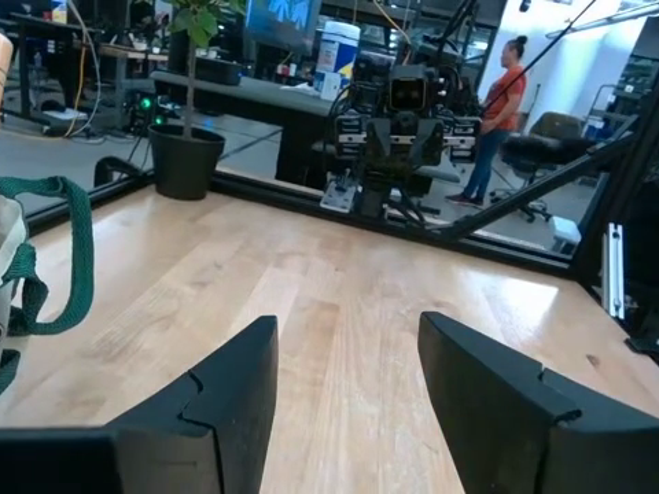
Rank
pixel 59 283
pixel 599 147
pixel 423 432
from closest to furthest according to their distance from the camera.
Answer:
pixel 423 432, pixel 59 283, pixel 599 147

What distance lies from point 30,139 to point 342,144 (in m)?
4.110

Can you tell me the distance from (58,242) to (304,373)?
1.036 ft

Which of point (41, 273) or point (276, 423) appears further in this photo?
point (41, 273)

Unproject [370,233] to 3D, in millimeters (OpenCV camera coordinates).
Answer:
(65, -21, 727)

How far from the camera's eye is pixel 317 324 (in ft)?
1.447

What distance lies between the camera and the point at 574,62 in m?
4.719

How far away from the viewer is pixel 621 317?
0.634 meters

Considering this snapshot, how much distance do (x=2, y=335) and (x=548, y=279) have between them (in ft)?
2.383

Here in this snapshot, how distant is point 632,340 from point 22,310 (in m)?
0.641

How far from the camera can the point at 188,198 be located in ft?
2.247

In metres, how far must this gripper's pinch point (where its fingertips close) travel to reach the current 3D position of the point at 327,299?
0.383

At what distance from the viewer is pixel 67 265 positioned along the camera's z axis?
17.10 inches

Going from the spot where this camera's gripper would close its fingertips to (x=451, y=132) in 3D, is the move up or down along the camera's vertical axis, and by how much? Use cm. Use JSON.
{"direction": "up", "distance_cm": 16.6}

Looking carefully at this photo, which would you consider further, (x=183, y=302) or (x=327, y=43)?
(x=327, y=43)

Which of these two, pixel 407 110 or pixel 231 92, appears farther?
pixel 231 92

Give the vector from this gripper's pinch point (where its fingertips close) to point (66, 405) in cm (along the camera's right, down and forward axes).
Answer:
(-17.5, 8.3, 16.8)

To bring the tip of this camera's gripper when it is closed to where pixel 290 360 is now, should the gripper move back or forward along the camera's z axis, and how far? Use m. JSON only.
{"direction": "forward", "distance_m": 0.267}

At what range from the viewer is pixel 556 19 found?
4.557m

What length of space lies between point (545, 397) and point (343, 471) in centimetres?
25.1

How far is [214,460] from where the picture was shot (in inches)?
2.25

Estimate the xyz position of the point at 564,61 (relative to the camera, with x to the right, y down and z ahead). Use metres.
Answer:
(2.453, -1.942, 4.767)

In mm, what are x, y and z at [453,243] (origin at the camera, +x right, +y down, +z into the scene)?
(203, -5, 741)

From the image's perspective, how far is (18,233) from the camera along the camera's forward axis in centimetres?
19.0

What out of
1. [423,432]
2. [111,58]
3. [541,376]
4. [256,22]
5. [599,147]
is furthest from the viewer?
[111,58]

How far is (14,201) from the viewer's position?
21.5 centimetres

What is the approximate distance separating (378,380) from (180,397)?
334mm
